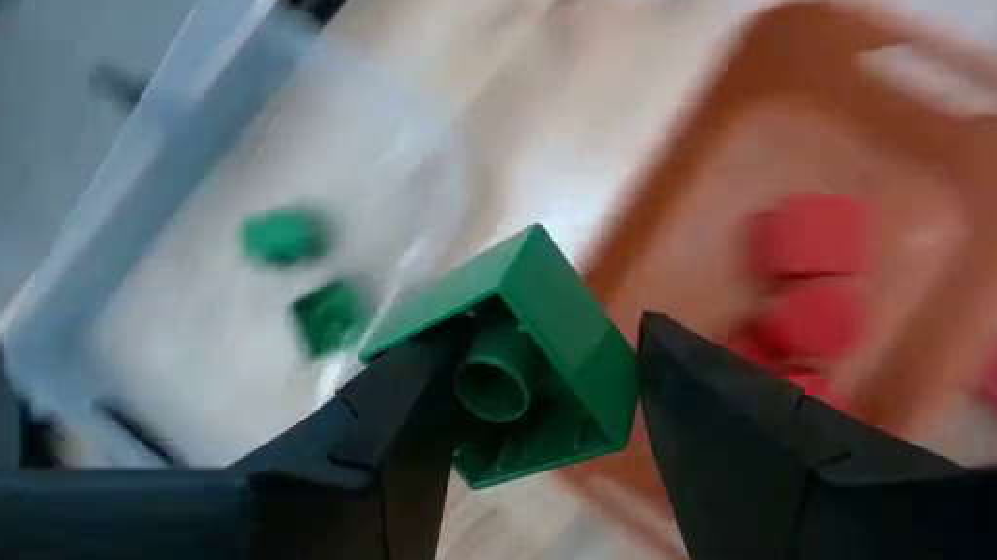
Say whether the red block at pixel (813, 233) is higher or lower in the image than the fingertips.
higher
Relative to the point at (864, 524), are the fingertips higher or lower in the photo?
higher
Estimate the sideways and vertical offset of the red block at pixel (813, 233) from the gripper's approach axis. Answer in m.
0.114 m right, 0.023 m down
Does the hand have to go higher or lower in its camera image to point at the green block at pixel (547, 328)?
up
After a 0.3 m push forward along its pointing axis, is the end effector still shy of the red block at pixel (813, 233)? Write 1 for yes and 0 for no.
0
